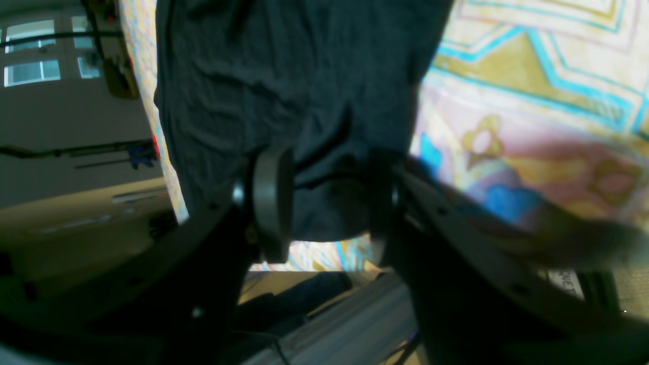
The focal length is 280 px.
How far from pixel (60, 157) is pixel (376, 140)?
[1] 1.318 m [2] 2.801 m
[2]

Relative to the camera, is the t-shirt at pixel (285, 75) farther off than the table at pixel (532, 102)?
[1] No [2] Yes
[2]

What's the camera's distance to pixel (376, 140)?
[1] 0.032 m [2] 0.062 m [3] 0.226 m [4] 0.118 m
[4]

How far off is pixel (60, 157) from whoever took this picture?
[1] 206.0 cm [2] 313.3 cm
[1]

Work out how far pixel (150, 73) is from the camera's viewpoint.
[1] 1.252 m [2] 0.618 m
[2]

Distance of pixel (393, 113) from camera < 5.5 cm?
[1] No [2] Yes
[1]

